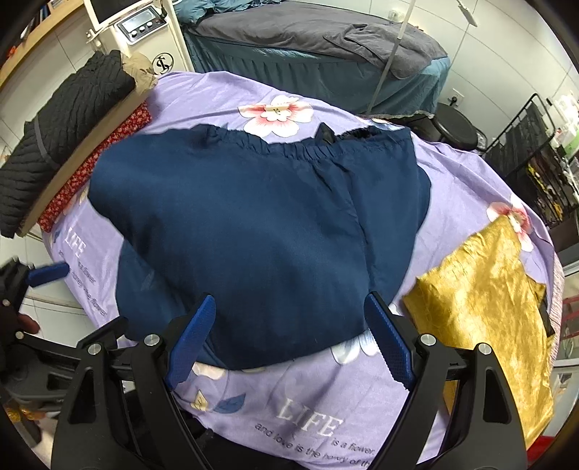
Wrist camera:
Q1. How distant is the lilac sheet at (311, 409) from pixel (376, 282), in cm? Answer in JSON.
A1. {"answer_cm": 22.4}

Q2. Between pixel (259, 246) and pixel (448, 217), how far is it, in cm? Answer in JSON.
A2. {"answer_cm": 39.5}

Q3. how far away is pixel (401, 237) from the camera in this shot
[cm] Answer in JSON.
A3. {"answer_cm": 25.3}

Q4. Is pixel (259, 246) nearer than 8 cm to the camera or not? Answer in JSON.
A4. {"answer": false}

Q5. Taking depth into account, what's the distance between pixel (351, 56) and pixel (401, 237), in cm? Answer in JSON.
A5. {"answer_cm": 75.5}

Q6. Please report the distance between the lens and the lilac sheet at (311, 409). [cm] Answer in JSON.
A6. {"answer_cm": 26.2}

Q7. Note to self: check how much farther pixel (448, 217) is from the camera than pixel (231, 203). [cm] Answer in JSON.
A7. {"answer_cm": 20.7}

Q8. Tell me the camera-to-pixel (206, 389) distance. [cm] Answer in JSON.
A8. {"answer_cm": 27.4}

